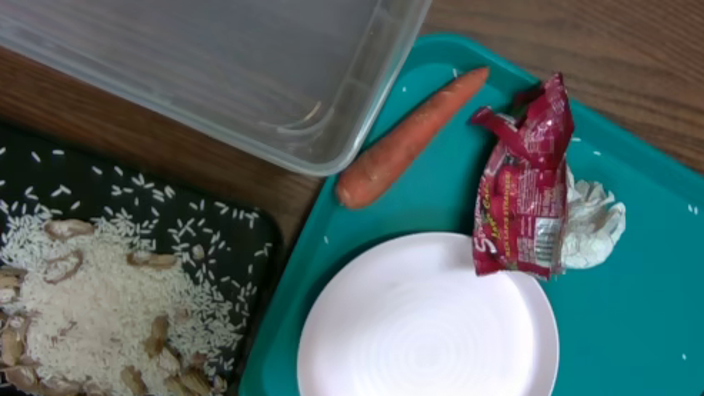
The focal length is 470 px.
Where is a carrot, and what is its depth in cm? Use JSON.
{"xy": [377, 169], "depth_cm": 29.2}
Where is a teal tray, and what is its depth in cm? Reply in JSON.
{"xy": [659, 309], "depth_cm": 36.9}
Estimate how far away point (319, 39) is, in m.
0.304
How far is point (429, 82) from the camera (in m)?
0.314
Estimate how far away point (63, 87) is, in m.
0.289
